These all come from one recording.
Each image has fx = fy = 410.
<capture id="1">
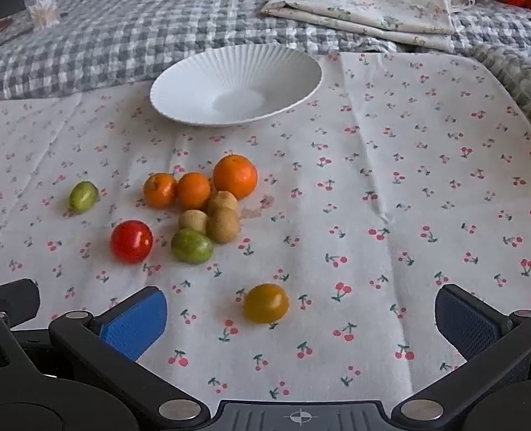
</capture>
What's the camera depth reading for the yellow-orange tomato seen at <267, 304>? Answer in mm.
283 millimeters
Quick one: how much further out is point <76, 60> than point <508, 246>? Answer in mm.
282 millimeters
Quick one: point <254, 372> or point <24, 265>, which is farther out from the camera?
Point <24, 265>
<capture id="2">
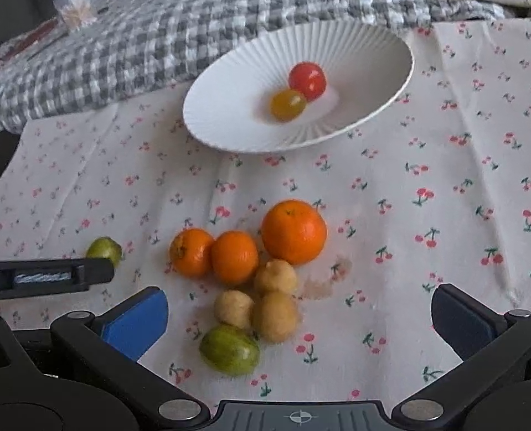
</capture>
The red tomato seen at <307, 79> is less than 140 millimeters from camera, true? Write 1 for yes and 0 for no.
0
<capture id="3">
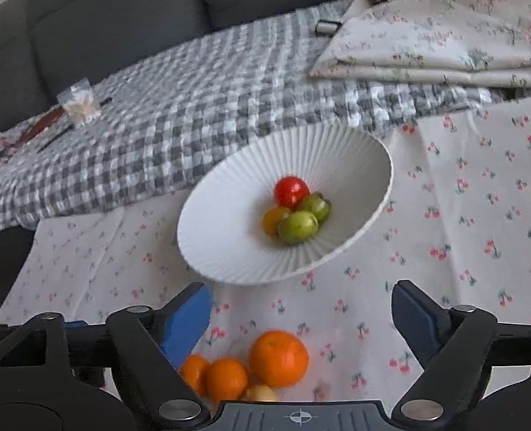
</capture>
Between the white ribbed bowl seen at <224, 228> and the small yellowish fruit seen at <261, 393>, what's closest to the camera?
The small yellowish fruit
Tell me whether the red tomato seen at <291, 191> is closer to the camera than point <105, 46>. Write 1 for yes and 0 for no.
1
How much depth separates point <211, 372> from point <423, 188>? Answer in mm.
83 millimeters
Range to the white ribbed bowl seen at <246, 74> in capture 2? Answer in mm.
412 millimeters
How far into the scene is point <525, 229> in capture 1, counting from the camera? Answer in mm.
309 millimeters
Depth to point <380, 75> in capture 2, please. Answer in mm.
341 millimeters
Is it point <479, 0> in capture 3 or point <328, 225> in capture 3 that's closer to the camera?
Point <328, 225> in capture 3
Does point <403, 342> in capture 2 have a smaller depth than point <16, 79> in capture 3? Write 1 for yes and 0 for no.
1
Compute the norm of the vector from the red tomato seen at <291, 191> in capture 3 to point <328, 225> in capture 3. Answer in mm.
50 millimeters
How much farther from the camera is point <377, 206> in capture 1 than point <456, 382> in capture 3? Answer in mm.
299 millimeters
